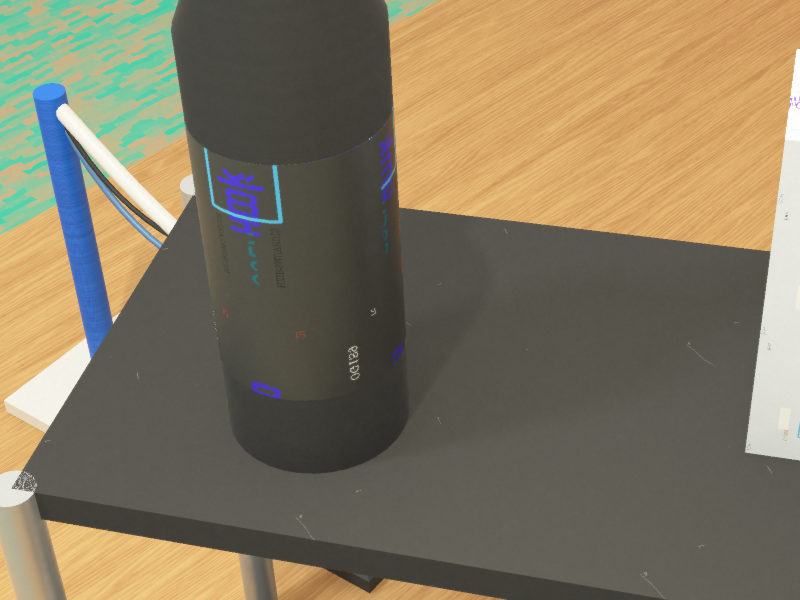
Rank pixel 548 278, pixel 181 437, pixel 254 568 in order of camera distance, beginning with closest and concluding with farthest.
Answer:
1. pixel 181 437
2. pixel 548 278
3. pixel 254 568

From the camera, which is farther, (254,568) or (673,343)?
(254,568)

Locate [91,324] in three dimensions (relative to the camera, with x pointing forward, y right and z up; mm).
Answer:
(1140, -220, -17)

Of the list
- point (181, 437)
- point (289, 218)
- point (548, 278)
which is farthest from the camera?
point (548, 278)

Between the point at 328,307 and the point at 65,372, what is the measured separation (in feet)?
2.099

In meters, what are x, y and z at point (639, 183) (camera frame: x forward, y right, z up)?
(1.374, 0.206, 0.100)

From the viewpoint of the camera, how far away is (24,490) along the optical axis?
0.645 m

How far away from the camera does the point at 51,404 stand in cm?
116.3

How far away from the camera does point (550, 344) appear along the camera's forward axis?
0.701 metres

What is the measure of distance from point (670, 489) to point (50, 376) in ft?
2.190

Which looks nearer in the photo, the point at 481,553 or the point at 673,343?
the point at 481,553

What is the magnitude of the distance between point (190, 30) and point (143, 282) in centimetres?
23.1

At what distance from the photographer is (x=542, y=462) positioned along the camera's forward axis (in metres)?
0.645

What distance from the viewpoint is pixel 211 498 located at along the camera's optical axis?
0.637 metres

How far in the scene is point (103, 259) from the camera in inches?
52.07

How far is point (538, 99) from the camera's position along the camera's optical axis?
148.6cm

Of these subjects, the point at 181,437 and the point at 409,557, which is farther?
the point at 181,437

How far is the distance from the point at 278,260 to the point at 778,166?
2.933 feet

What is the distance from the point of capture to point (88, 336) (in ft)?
3.772

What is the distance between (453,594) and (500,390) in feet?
1.244

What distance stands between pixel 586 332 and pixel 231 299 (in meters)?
0.180

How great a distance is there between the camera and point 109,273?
4.289 feet

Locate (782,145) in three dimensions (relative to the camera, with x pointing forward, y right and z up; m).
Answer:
(1.409, 0.337, 0.136)
